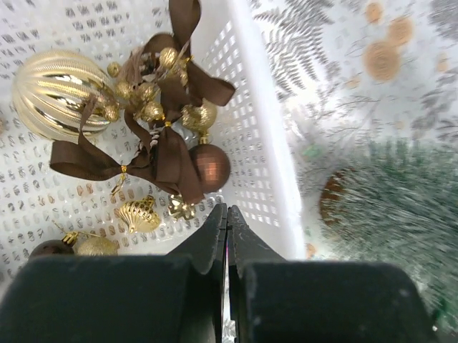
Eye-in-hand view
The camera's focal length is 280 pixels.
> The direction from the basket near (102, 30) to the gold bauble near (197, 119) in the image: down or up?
down
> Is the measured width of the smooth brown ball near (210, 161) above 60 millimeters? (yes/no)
no
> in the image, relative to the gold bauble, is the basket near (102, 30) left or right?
left
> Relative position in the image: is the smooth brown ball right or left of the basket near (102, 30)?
right
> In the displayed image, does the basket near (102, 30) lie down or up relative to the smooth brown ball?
up
